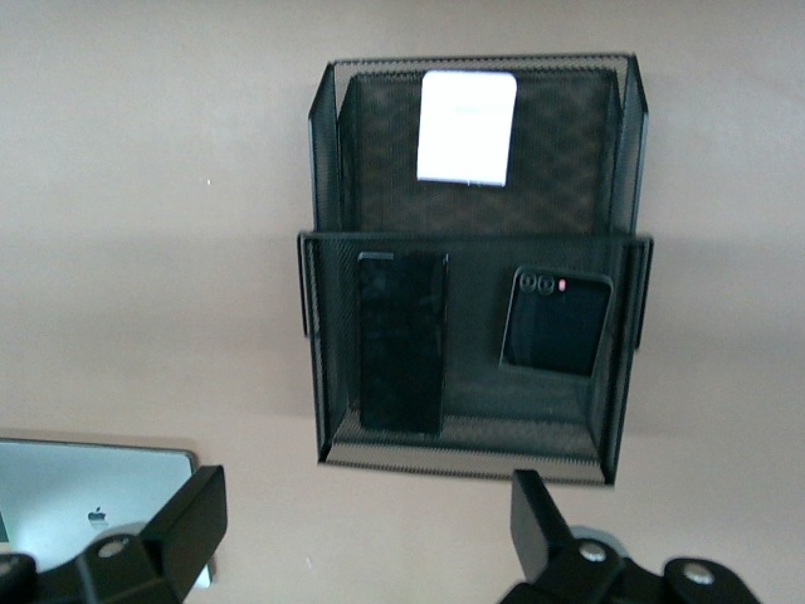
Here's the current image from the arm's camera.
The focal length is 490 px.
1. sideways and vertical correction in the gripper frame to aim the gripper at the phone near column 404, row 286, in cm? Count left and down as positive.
[-1.2, -4.8]
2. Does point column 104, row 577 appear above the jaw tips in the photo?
no
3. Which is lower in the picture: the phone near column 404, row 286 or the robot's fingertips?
the robot's fingertips
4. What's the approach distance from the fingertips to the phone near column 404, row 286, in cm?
23.0
